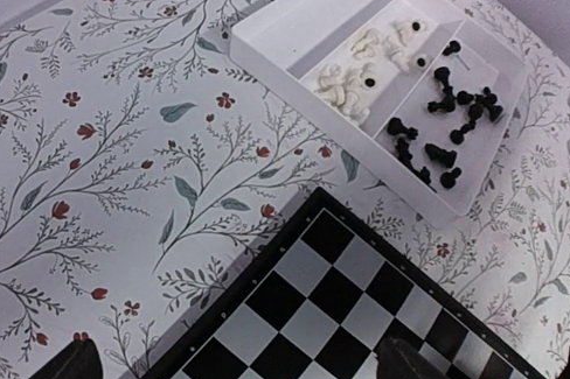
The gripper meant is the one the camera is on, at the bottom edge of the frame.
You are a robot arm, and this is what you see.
In gripper-forward terms, how far away is the white tray at (304, 33) from the tips?
Answer:
roughly 36.3 cm
In gripper-forward terms, how far away is the pawn at (439, 155) from the tips?
Answer:
roughly 25.2 cm
In gripper-forward terms, how far away is the black-and-grey checked chessboard at (272, 369) from the tips?
Answer:
roughly 9.6 cm
Verify: TCP axis passes within 3.7 cm of the white tray at (304, 33).
Answer:
no
how far left-right is the pawn at (439, 155) relative to the hand
Answer:
19.0 cm to the right
Give the horizontal offset in the image from the fingertips to the black-and-grey checked chessboard at (272, 369).
Answer:
2.3 cm to the right
